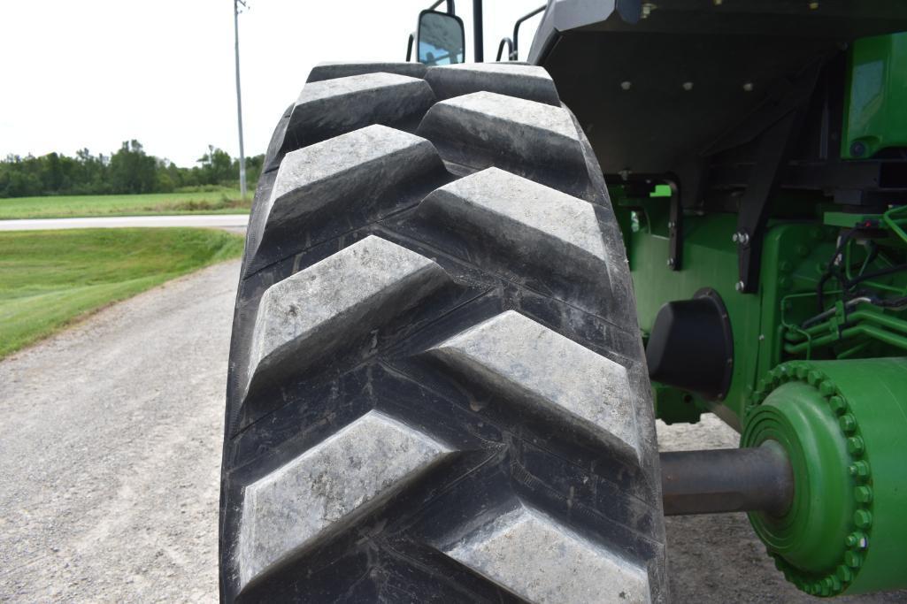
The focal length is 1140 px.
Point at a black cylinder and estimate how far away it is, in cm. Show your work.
Position in the image: (726, 481)
Endpoints: (661, 484), (793, 477)
Apparent size = sqrt((793 - 661)**2 + (484 - 477)**2) = 132 px
Physical size ~ 25.2 cm
Depth = focal length * physical size / apparent size = 1140 * 25.2 / 132 = 217.6 cm
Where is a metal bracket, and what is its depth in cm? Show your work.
Position in the image: (768, 176)
Endpoints: (737, 290), (818, 62)
Apparent size = sqrt((818 - 737)**2 + (290 - 62)**2) = 242 px
Physical size ~ 52.4 cm
Depth = focal length * physical size / apparent size = 1140 * 52.4 / 242 = 246.8 cm
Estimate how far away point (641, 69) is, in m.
2.306
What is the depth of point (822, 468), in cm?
206.6
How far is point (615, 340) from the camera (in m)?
1.755
